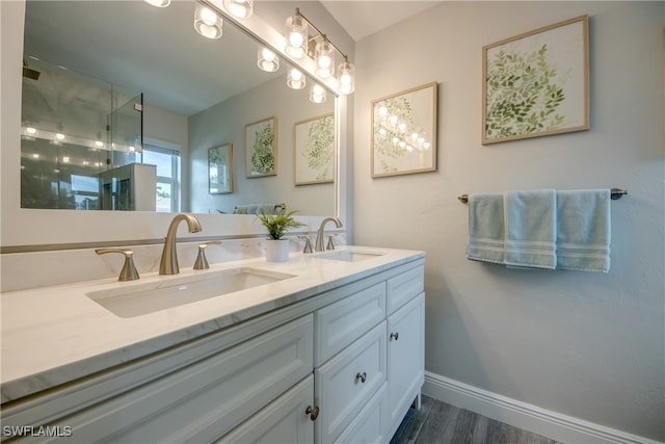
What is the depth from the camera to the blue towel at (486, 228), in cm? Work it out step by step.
Opposite edges: (487, 194), (486, 262)
Real size across the view ≈ 33.4 cm
Apparent size = √((487 − 486)² + (262 − 194)²) = 68 px
Focal length ≈ 270 px
Distance from the camera = focal length × real size ÷ apparent size = 270 × 33.4 ÷ 68 = 132.6 cm
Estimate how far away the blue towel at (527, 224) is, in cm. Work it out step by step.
Opposite edges: (532, 190), (532, 267)
Real size across the view ≈ 34.2 cm
Apparent size = 267 − 190 = 77 px
Distance from the camera = focal length × real size ÷ apparent size = 270 × 34.2 ÷ 77 = 119.9 cm
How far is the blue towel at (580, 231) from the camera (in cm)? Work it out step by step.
Opposite edges: (583, 189), (583, 271)
Real size across the view ≈ 33.4 cm
Apparent size = 271 − 189 = 82 px
Distance from the camera = focal length × real size ÷ apparent size = 270 × 33.4 ÷ 82 = 110.0 cm
